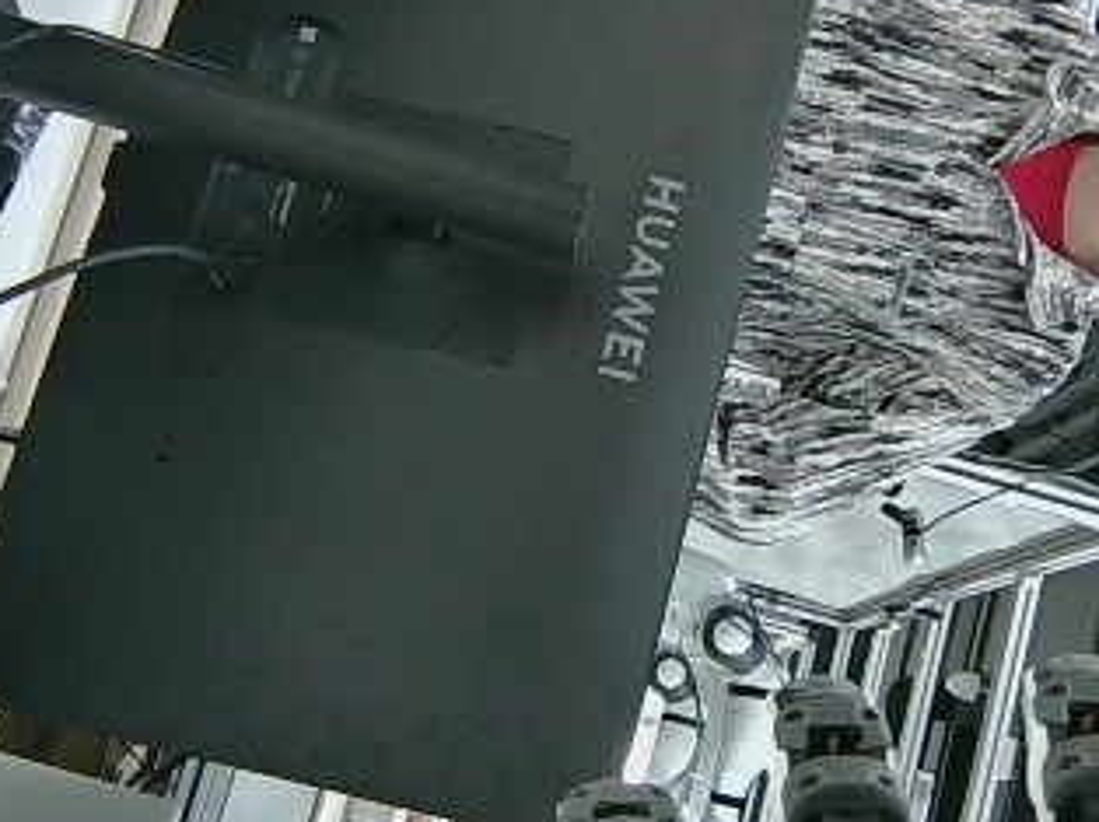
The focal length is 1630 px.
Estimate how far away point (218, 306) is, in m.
0.779
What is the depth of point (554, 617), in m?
0.743
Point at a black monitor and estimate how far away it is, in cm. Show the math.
Position in the image: (341, 522)
Edge pixels: (107, 200), (721, 354)
Size in pixels = sqrt((721 - 107)^2 + (354 - 200)^2) = 633 px
Actual size ≈ 31.3 cm
Depth = focal length * actual size / size in pixels = 1630 * 31.3 / 633 = 80.6 cm
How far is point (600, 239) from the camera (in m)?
0.785
